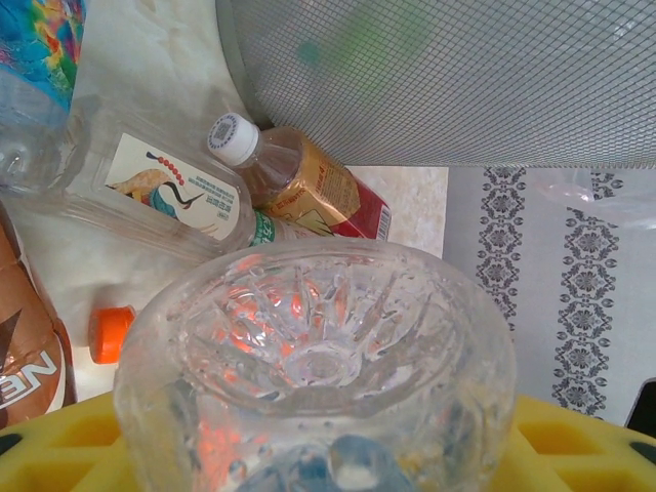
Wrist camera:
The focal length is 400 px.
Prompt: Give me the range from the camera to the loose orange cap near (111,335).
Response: The camera is 8.2 in from the loose orange cap near (111,335).

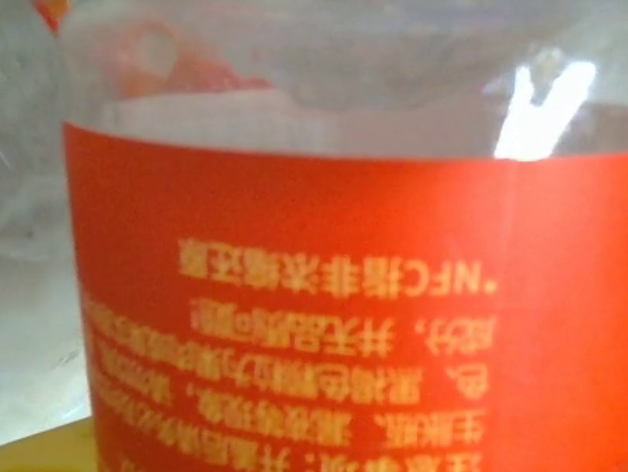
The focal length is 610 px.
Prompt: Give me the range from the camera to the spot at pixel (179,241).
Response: The camera is 2.1 in from the spot at pixel (179,241).

